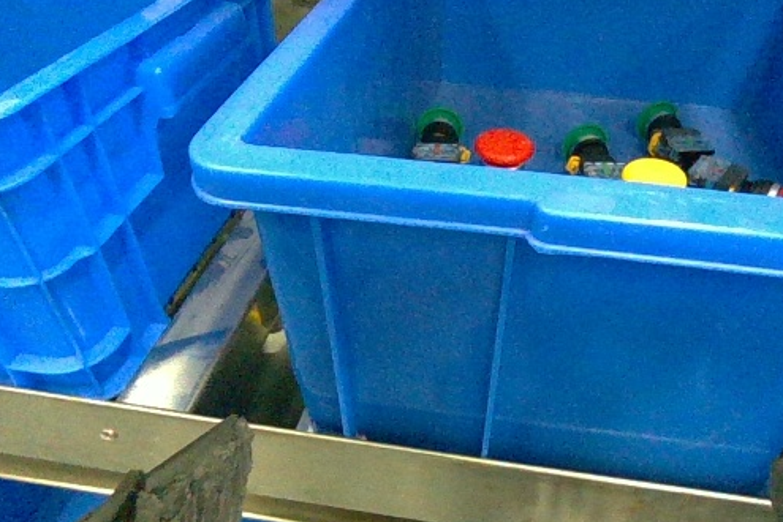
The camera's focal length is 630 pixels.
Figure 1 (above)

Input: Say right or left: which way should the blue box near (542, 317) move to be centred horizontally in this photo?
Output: left
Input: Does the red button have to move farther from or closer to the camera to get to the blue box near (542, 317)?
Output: closer
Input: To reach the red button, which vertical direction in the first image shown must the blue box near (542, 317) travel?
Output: up
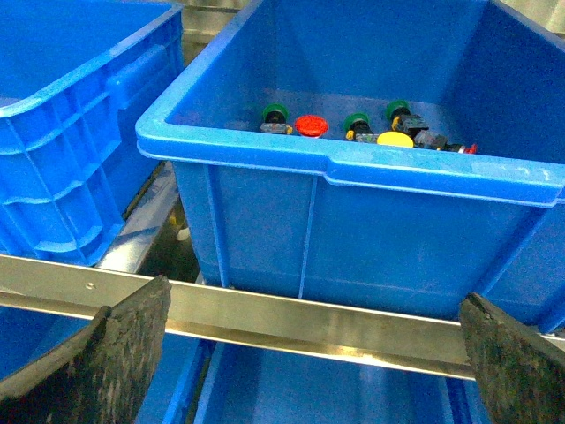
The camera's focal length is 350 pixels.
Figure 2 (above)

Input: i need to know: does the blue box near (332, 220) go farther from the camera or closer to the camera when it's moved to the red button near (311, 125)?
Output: farther
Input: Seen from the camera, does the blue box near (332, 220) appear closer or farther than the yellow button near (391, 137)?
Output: closer
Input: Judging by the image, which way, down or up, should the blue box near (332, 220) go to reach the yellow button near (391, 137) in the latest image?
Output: up
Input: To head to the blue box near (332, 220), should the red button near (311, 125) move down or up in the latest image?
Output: down
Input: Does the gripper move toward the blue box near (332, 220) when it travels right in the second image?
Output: yes
